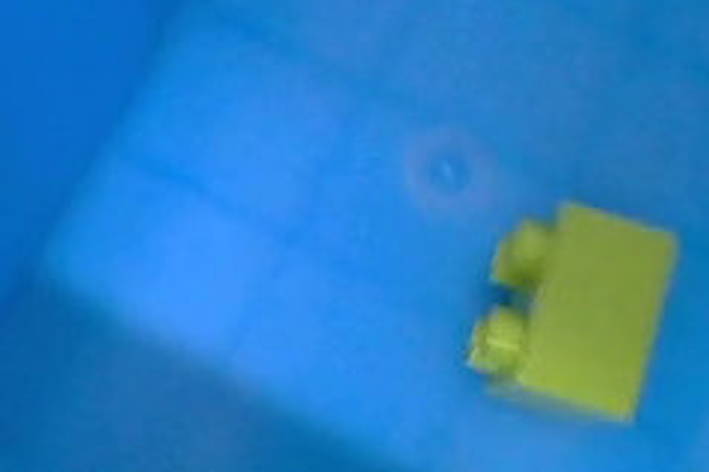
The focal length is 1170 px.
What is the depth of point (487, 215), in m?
0.225
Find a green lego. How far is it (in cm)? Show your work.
Location: (579, 313)
Opposite edges: (546, 404), (600, 213)
Span in the image = sqrt((600 - 546)^2 + (404 - 213)^2) = 198 px
Real span: about 3.3 cm
Depth = focal length * real span / span in the image = 1170 * 3.3 / 198 = 19.5 cm
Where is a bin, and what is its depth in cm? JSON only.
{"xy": [274, 155], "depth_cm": 23.2}
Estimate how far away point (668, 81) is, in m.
0.227
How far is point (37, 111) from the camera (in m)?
0.193
